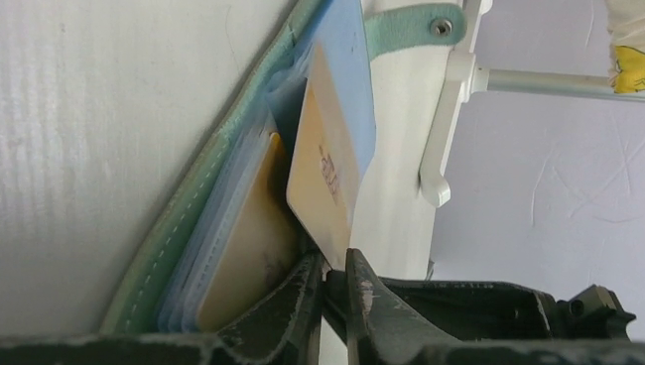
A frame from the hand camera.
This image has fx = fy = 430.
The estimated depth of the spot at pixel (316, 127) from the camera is 13 cm.
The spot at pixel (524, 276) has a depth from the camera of 63 cm.
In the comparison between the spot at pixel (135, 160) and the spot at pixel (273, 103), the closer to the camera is the spot at pixel (135, 160).
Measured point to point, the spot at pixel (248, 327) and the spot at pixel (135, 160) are 4 cm apart.
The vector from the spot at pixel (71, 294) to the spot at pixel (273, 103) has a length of 7 cm.
